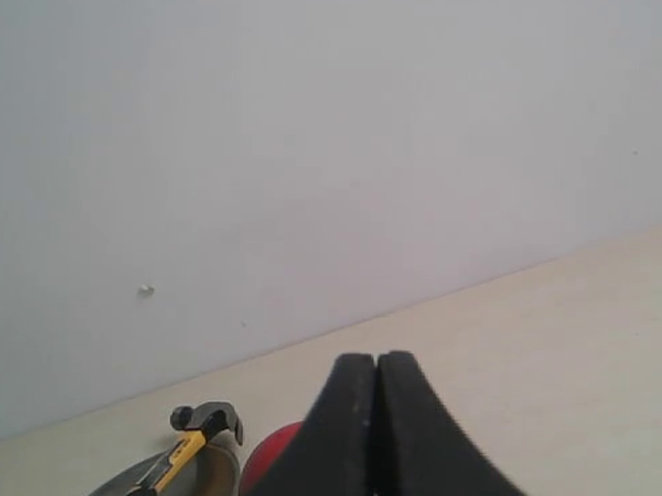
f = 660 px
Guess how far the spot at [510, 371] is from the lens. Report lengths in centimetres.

53.8 cm

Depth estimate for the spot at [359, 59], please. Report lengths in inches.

24.7 in

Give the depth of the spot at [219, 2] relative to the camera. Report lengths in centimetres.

62.0 cm

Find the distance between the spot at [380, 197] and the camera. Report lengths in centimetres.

68.5 cm

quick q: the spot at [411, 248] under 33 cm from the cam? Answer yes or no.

No

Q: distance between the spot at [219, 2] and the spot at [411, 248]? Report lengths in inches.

12.3 in

